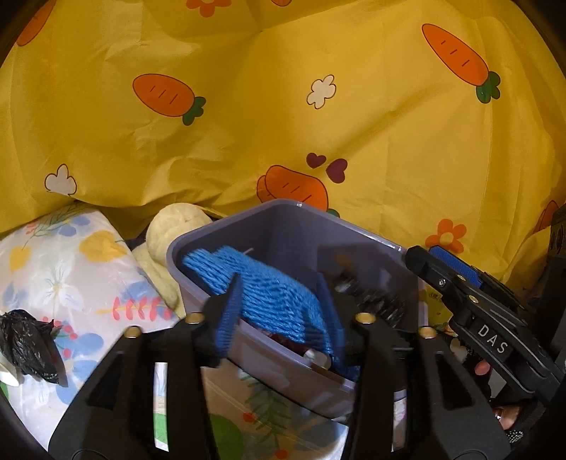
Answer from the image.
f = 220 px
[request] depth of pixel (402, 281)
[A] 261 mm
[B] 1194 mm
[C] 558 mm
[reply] A
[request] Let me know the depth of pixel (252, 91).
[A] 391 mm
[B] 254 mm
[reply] A
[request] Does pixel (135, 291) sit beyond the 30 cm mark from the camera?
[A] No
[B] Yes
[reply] A
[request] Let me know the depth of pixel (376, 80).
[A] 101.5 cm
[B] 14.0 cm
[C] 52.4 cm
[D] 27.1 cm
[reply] D
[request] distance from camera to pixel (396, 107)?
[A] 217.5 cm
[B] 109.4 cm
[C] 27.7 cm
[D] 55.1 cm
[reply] C
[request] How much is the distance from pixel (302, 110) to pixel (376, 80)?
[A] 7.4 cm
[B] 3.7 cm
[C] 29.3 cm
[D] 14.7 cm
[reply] D
